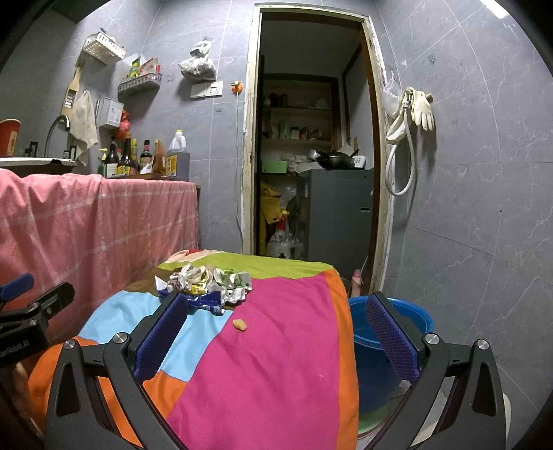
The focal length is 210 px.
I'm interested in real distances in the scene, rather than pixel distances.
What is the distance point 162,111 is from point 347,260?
1.475m

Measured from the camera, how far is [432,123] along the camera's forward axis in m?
0.628

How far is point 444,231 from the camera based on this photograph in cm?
66.1

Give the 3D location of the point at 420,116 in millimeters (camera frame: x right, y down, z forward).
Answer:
(608, -475, 634)

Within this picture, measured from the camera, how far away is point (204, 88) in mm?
862

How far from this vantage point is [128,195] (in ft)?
1.400

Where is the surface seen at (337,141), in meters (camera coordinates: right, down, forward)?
(0.680, -0.955, 2.058)

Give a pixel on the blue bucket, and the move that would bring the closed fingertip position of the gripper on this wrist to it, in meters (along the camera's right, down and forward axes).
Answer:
[420, 320], offset (0.384, 0.200, 0.296)

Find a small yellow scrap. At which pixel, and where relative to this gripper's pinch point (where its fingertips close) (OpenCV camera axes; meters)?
(239, 324), offset (-0.053, 0.104, 0.164)

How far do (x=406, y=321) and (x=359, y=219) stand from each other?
1.401 meters

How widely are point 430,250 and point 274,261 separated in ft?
2.359

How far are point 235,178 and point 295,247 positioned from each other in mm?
1046

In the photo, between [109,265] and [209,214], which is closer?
[109,265]

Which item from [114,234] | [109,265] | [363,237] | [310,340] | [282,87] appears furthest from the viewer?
[282,87]

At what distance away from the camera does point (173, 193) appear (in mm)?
673

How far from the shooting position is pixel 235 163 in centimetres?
95.2

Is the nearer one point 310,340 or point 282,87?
point 310,340

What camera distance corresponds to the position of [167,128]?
90.6 cm

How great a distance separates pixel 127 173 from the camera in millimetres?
754
